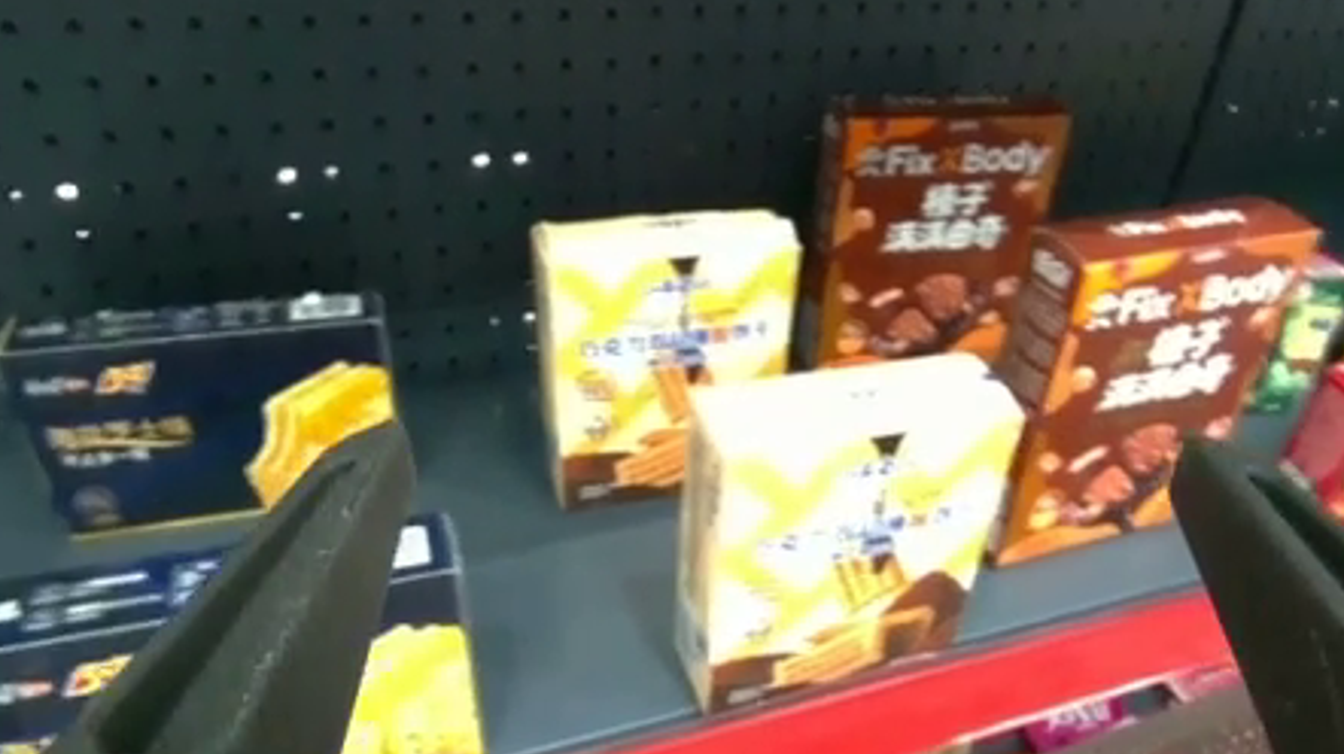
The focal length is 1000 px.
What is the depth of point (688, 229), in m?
0.50
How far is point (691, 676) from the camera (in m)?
0.46
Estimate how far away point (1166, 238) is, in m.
0.44
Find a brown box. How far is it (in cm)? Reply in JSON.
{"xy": [1163, 287], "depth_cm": 44.5}
